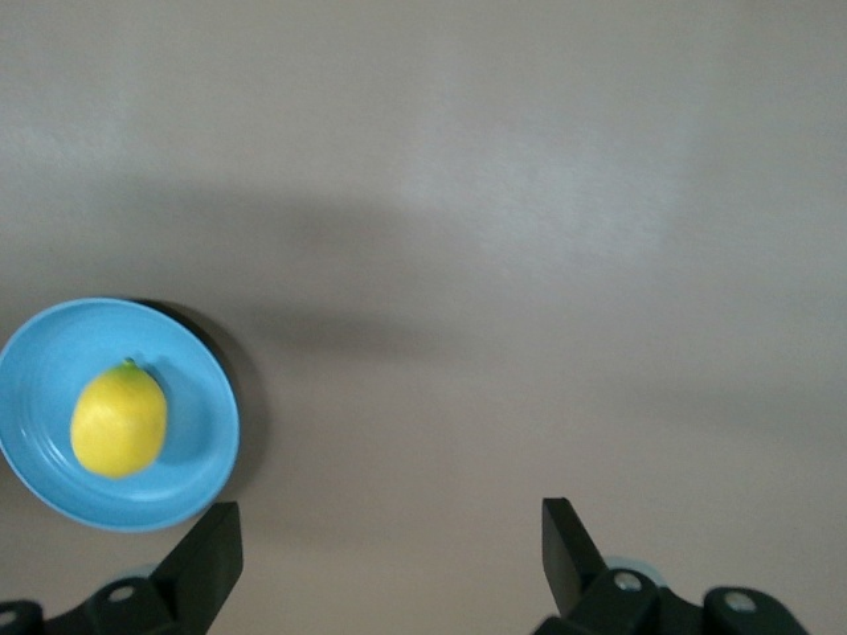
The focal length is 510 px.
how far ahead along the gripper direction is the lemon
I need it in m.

0.205

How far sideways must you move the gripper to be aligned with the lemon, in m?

0.211 left

